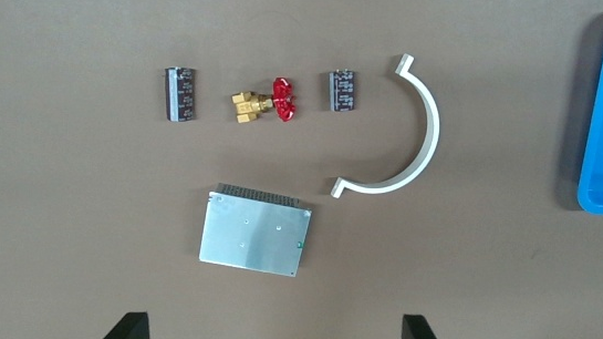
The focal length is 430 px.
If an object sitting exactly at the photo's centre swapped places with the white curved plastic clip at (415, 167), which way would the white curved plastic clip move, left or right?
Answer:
Left
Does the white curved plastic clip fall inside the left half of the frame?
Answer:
No
